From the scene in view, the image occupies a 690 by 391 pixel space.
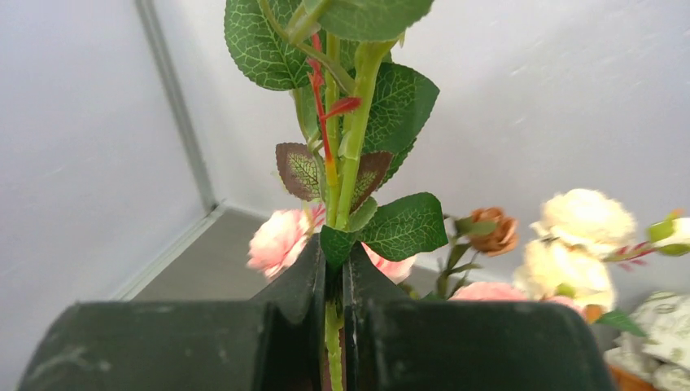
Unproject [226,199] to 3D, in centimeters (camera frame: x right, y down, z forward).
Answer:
(-33.8, -0.2, 104.3)

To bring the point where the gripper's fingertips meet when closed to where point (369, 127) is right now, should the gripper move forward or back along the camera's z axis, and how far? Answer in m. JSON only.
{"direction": "back", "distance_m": 0.035}

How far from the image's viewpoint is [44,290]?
27.58 inches

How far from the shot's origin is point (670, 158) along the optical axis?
1.714ft

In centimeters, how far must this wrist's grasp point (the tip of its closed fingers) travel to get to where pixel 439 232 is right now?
4.4

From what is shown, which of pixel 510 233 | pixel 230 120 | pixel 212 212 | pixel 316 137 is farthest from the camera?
pixel 212 212

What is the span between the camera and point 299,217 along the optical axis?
1.045 ft

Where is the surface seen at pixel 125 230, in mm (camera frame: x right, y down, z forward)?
(-514, 72, 836)

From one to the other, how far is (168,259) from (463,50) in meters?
0.815

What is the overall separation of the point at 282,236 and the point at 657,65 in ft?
1.802

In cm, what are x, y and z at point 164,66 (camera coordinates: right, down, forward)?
(-41.3, -31.3, 82.0)

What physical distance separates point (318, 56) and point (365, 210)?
0.170 ft

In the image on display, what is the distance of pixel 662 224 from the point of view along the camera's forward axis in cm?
25.0

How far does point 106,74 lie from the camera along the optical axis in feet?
2.355

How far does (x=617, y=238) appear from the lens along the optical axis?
27.8 cm

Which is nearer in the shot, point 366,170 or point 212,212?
point 366,170

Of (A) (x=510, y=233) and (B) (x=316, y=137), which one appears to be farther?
(A) (x=510, y=233)

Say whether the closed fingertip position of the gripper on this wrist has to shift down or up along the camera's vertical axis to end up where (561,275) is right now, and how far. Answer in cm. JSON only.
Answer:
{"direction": "down", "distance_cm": 4.2}

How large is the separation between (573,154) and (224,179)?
0.824 m

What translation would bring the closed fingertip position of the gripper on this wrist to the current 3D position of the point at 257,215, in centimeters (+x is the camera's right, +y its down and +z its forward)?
(-23.6, 2.6, 86.3)

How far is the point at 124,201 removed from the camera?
819 millimetres

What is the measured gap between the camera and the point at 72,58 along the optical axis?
65.5 cm

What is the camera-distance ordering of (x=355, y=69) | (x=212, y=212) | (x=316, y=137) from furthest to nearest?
1. (x=212, y=212)
2. (x=316, y=137)
3. (x=355, y=69)

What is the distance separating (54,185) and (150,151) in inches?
8.66

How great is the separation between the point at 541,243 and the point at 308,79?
0.288 meters

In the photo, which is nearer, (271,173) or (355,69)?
(355,69)

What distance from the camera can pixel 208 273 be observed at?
846 millimetres
